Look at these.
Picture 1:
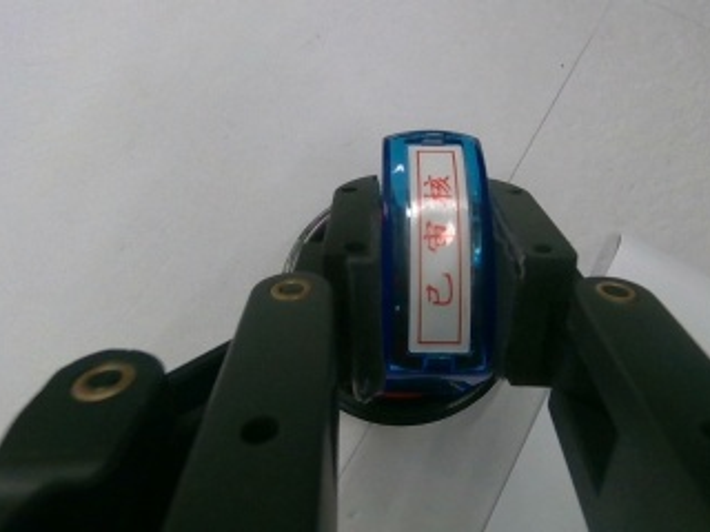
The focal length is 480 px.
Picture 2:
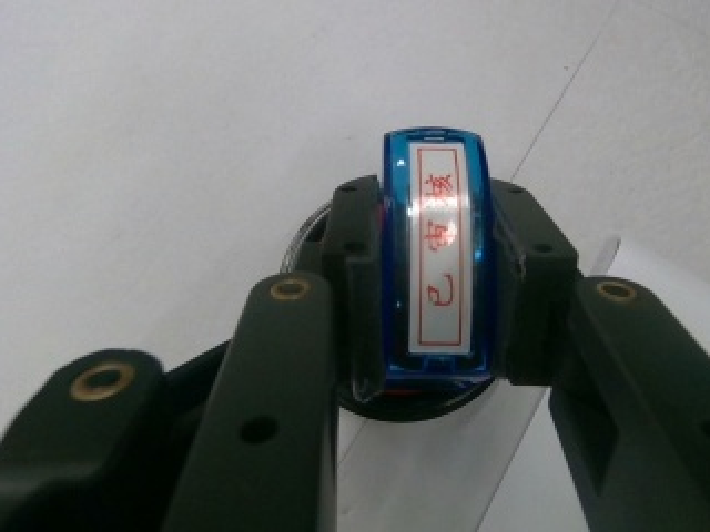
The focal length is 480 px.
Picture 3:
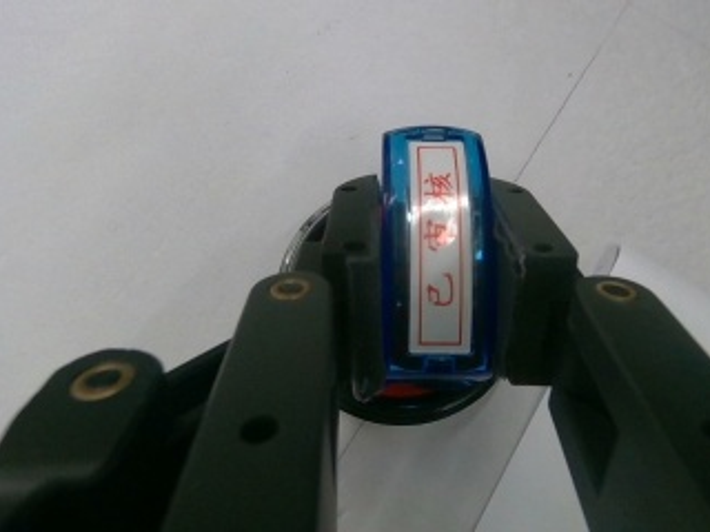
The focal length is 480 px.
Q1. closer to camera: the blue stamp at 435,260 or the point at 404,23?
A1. The blue stamp at 435,260.

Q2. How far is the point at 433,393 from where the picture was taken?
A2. About 4.9 inches.

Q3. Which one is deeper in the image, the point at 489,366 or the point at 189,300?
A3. The point at 189,300.

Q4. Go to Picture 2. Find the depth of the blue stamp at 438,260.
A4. About 3.8 inches.

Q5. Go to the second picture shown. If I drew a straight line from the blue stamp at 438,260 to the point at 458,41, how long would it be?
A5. About 4.5 inches.

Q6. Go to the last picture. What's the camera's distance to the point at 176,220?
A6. About 6.0 inches.

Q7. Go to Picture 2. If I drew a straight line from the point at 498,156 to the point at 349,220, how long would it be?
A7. About 3.3 inches.

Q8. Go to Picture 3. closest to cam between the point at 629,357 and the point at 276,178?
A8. The point at 629,357.

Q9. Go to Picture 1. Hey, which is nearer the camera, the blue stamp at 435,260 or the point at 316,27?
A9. The blue stamp at 435,260.

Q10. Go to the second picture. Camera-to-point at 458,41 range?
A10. About 6.8 inches.

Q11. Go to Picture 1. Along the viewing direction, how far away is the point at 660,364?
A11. About 2.4 inches.

